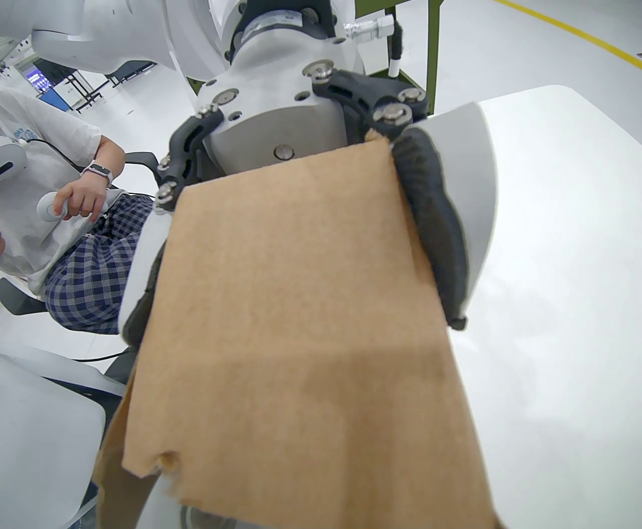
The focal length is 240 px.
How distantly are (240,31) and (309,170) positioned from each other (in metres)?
0.12

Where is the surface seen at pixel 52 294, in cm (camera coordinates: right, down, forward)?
(-41.0, 6.0, 36.0)

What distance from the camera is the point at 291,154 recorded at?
0.10 m

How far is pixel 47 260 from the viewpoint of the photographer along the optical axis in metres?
0.51

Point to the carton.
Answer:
(301, 311)

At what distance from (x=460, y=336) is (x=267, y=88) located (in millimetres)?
271

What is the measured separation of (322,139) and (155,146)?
8.211 feet

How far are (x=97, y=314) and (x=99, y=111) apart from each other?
3.98 metres

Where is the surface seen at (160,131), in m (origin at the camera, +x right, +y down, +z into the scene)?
(-1.360, -1.137, 2.124)

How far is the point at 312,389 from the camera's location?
0.04m

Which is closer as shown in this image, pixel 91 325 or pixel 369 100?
pixel 369 100

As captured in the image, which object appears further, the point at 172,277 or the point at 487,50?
the point at 487,50

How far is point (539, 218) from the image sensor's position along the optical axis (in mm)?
269

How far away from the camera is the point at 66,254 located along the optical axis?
0.54m

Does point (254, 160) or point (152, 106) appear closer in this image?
point (254, 160)

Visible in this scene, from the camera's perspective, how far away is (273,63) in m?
0.10

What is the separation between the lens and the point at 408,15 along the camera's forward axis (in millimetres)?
2333

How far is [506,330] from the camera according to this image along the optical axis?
0.743 ft
